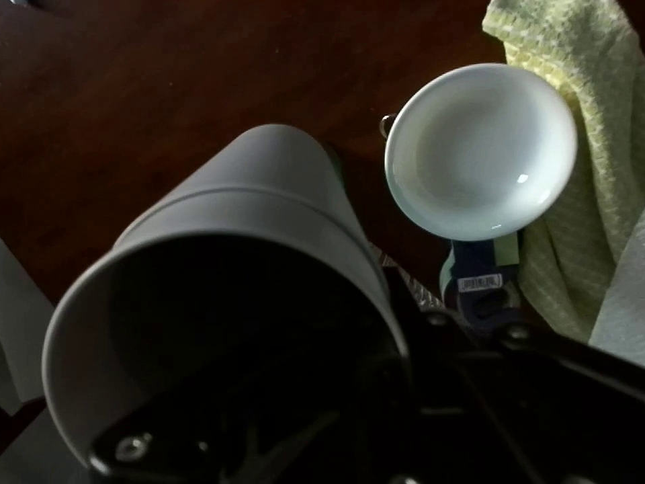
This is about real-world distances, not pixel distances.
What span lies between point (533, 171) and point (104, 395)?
14.13 inches

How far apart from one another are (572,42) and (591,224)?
0.153 m

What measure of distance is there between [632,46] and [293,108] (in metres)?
0.253

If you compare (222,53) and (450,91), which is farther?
(222,53)

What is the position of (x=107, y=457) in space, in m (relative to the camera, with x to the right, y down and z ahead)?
(-0.036, 0.036, 0.079)

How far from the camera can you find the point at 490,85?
0.370 meters

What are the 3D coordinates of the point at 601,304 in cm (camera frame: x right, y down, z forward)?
(24.2, 5.4, 45.1)

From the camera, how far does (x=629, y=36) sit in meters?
0.354

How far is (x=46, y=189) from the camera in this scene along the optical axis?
19.74 inches

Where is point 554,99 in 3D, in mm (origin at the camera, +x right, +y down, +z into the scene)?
(162, -100, 360)

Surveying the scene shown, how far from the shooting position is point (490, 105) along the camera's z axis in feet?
1.265

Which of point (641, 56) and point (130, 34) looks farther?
point (130, 34)

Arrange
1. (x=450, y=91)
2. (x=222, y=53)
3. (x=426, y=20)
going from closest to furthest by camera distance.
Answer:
(x=450, y=91) → (x=426, y=20) → (x=222, y=53)

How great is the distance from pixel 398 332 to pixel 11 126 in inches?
20.28

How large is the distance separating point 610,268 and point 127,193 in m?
0.452

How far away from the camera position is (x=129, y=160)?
478 millimetres

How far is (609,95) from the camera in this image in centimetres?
35.7

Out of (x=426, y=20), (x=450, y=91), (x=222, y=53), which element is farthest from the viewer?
(x=222, y=53)

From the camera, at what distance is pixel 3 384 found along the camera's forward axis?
915mm

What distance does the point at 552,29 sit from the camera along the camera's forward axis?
1.130 ft

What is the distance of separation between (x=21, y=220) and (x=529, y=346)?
1.815ft

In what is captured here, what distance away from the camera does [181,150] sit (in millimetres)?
468

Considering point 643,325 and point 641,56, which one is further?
point 643,325
